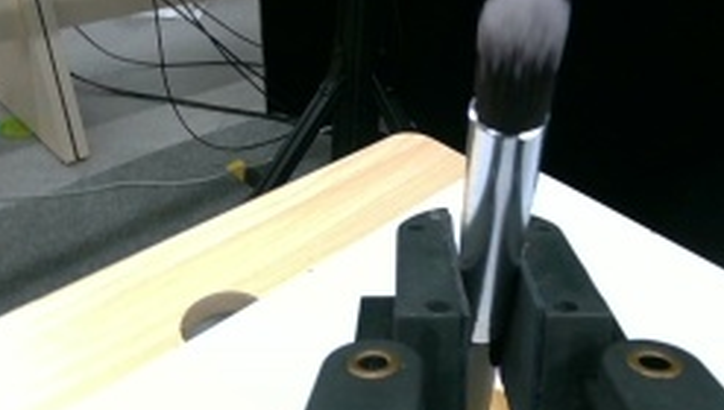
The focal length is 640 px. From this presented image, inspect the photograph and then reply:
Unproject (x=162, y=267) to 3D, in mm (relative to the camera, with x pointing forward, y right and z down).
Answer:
(405, -122, 39)

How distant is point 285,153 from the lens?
1.37 m

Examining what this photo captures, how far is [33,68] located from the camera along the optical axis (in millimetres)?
1529

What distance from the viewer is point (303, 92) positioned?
1.52 m

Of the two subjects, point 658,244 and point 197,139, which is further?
point 197,139

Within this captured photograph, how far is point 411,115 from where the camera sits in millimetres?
1318

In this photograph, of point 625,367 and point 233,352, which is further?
point 233,352

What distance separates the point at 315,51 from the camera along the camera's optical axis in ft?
4.68

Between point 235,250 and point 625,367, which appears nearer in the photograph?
point 625,367

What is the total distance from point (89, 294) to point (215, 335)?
0.10 m

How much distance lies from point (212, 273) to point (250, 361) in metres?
0.10

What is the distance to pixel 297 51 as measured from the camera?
56.51 inches

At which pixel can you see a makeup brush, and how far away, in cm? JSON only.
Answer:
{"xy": [502, 162], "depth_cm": 7.6}

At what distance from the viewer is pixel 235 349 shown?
0.33 metres

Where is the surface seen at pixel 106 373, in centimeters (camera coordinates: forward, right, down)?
(34.0, -13.1, 8.7)

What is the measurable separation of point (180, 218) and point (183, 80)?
2.231ft

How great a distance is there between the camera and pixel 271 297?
36.1 cm

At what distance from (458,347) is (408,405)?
0.050 feet
